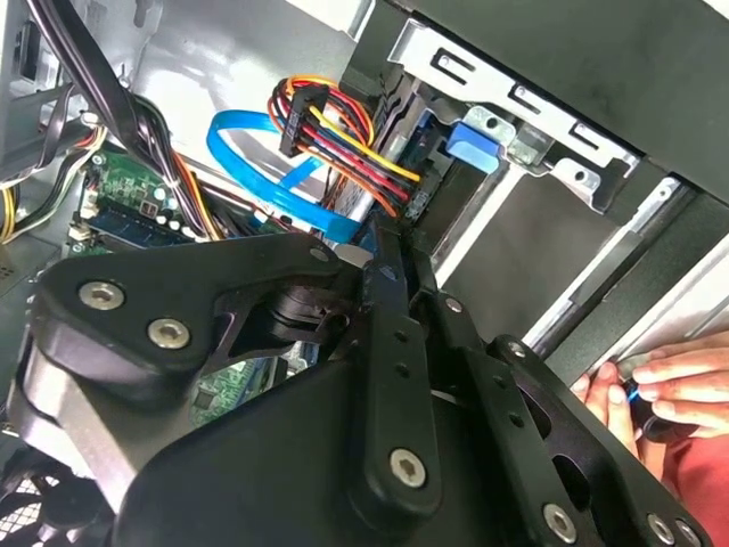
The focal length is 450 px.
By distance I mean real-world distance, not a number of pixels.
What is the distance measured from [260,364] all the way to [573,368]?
264 mm

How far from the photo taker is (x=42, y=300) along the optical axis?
0.064 metres

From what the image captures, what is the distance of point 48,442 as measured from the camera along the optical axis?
7.5 cm

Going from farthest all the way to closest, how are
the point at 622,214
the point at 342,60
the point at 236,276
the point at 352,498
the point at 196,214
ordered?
the point at 342,60 > the point at 196,214 > the point at 622,214 > the point at 236,276 > the point at 352,498

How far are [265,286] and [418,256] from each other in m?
0.062

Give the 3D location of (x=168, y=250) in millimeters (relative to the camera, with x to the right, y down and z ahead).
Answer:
(-37, -4, 86)

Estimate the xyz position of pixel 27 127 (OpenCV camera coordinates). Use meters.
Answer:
(-0.159, -0.069, 0.212)

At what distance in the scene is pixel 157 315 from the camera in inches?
2.80

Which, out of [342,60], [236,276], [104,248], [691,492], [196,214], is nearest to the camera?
[236,276]

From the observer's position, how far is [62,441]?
73 mm

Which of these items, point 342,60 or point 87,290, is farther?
point 342,60

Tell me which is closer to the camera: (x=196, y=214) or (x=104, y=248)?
(x=196, y=214)

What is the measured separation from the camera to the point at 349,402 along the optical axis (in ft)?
0.256

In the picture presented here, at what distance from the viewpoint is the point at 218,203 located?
0.840ft

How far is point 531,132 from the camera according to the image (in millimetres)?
145

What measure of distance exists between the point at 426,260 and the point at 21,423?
10.8cm

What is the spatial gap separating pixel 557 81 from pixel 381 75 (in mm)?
48

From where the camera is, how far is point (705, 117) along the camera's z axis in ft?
0.412

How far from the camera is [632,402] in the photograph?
38.2 cm

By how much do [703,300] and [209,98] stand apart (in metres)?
0.410

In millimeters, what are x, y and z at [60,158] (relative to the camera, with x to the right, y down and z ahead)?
(-201, -75, 299)

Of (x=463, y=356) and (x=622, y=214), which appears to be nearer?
(x=463, y=356)

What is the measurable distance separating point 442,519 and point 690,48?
131 millimetres
